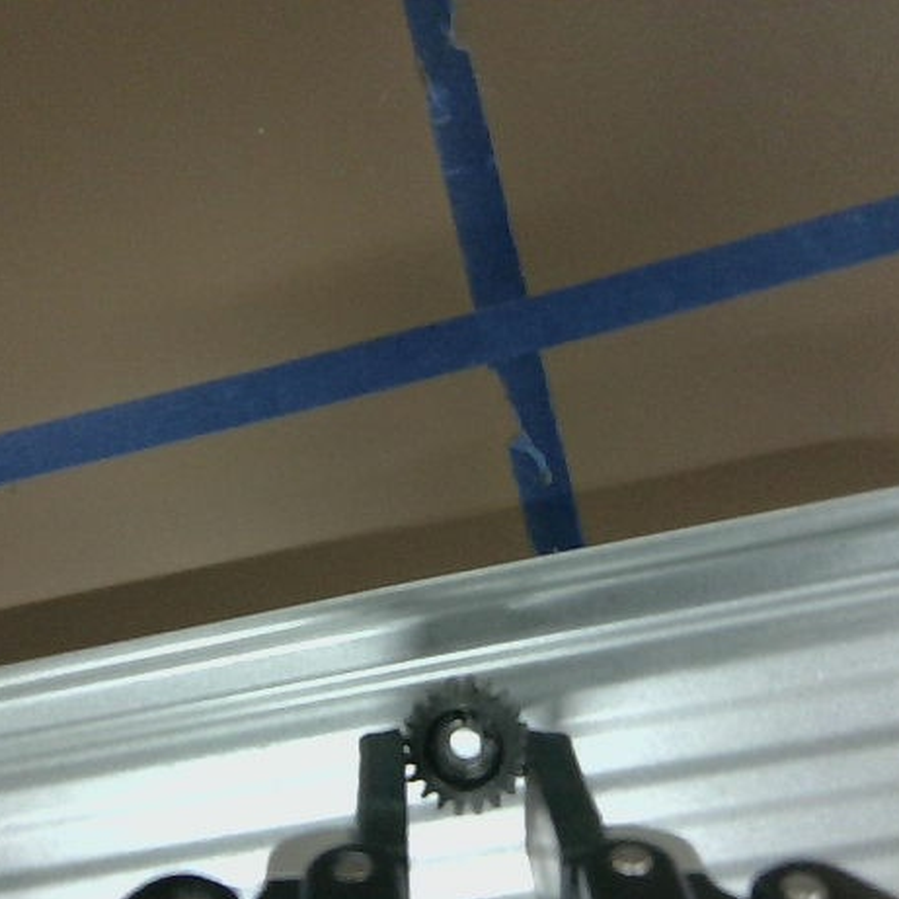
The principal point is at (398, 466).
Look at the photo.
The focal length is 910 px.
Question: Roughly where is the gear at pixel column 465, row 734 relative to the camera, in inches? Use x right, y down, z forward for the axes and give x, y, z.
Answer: 0.5, 1.9, 6.4

